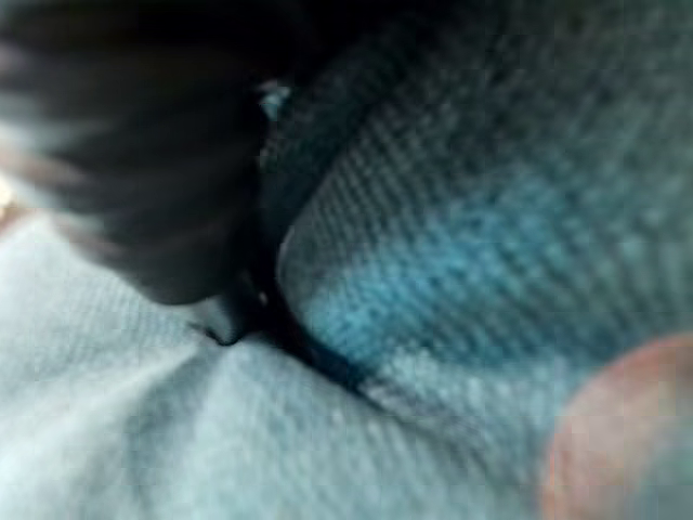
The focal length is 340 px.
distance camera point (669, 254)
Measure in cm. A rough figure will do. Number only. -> 4
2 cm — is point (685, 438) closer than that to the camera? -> No
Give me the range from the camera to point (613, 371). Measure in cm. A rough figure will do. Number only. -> 4
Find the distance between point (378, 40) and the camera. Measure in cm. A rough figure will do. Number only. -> 6
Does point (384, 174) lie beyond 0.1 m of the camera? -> No
